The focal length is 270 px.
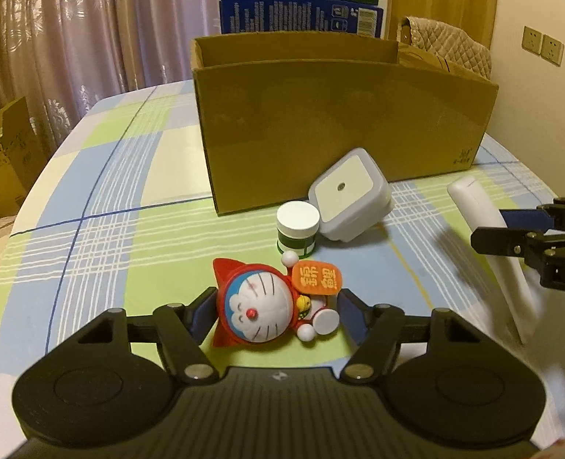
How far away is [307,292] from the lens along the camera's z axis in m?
0.141

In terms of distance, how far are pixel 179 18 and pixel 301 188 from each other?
131.5 cm

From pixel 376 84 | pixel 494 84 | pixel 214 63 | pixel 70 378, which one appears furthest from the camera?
pixel 214 63

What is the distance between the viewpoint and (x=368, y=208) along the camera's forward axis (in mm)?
184

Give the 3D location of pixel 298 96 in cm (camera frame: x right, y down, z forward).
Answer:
(1.1, -9.4, 17.7)

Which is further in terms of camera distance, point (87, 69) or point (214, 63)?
point (87, 69)

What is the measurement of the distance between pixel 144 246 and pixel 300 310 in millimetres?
148

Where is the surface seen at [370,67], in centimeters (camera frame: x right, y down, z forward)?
(6.6, -12.1, 17.2)

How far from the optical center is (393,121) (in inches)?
8.46

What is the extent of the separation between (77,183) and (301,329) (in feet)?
1.062

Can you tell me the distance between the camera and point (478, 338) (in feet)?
0.215

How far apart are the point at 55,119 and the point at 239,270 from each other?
5.530ft

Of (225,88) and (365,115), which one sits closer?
(225,88)

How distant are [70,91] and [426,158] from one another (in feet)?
5.320

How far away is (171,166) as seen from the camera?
0.294 meters

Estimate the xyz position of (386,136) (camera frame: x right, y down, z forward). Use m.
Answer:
(0.095, -0.084, 0.225)

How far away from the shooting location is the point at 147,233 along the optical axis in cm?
22.2

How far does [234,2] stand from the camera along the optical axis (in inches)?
12.02

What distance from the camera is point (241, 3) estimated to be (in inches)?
12.17

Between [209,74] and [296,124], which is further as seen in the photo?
[296,124]

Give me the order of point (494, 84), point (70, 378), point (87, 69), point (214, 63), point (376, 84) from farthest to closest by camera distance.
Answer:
point (87, 69) → point (214, 63) → point (494, 84) → point (376, 84) → point (70, 378)

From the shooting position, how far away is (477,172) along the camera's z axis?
0.306 m

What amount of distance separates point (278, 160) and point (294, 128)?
3.0 centimetres
